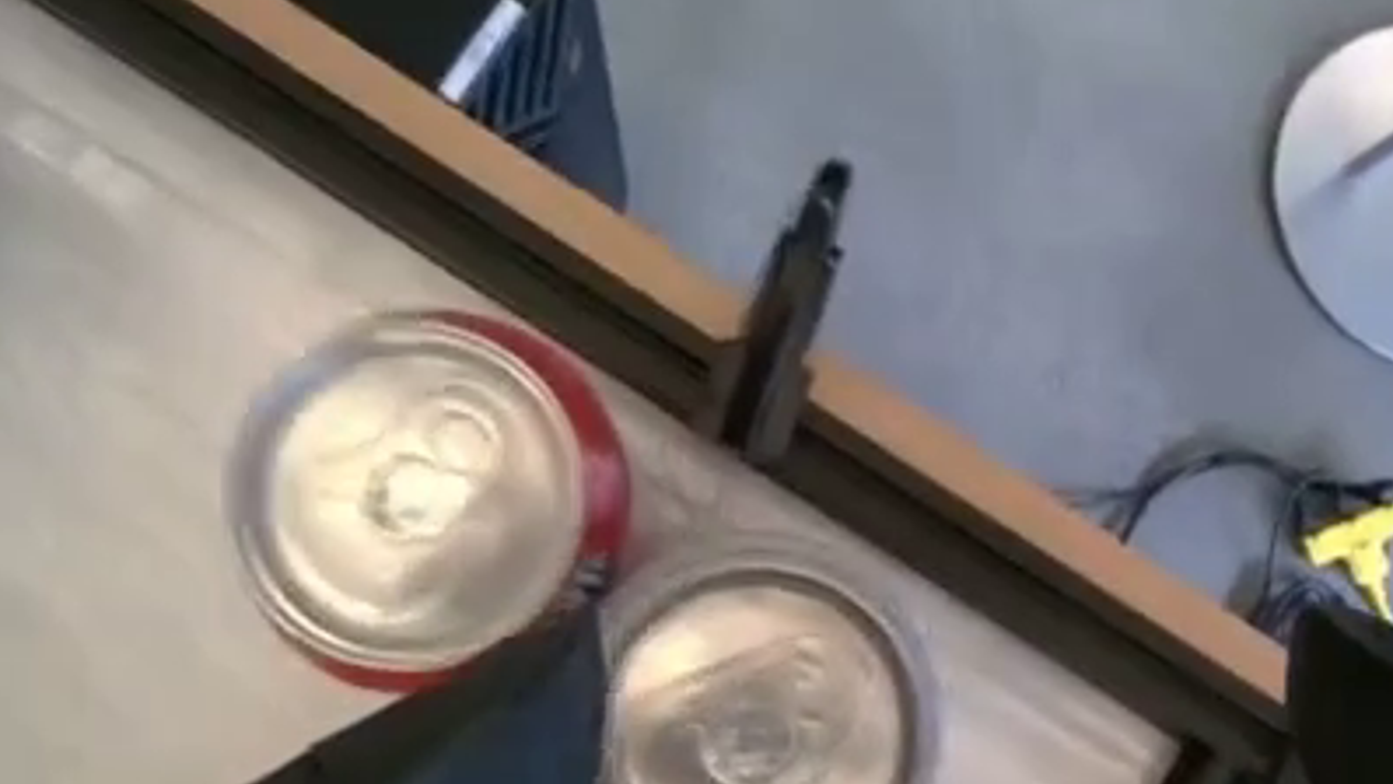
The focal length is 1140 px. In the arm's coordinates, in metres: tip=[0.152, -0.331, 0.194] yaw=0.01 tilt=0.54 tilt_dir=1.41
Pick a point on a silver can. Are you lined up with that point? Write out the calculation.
Silver can: pixel (757, 733)
Spot straight below the gripper: (793, 683)
Gap right in the picture ≈ -0.010 m
Gap up in the picture ≈ -0.014 m
Picture right, in the arm's axes = (cos(yaw), sin(yaw)) = (cos(0.01), sin(0.01)) = (1.000, 0.010)
Picture up, in the arm's axes = (-sin(yaw), cos(yaw)) = (-0.010, 1.000)
Move = gap right * picture right + gap up * picture up = -0.010 * (1.000, 0.010) + (-0.014) * (-0.010, 1.000) = (-0.010, -0.014) m
New position = tip + move = (0.152, -0.331) + (-0.010, -0.014) = (0.142, -0.345) m
Distance to move = sqrt((-0.010)^2 + (-0.014)^2) = 0.017 m
Lined up (within 0.02 m)? 0.017 < 0.02, so yes
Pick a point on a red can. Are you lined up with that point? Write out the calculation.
Red can: pixel (428, 498)
Spot straight below the gripper: (793, 683)
Gap right in the picture ≈ -0.068 m
Gap up in the picture ≈ 0.028 m
Picture right, in the arm's axes = (cos(yaw), sin(yaw)) = (cos(0.01), sin(0.01)) = (1.000, 0.010)
Picture up, in the arm's axes = (-sin(yaw), cos(yaw)) = (-0.010, 1.000)
Move = gap right * picture right + gap up * picture up = -0.068 * (1.000, 0.010) + 0.028 * (-0.010, 1.000) = (-0.068, 0.027) m
New position = tip + move = (0.152, -0.331) + (-0.068, 0.027) = (0.084, -0.304) m
Distance to move = sqrt((-0.068)^2 + 0.027^2) = 0.073 m
Lined up (within 0.02 m)? 0.073 >= 0.02, so no
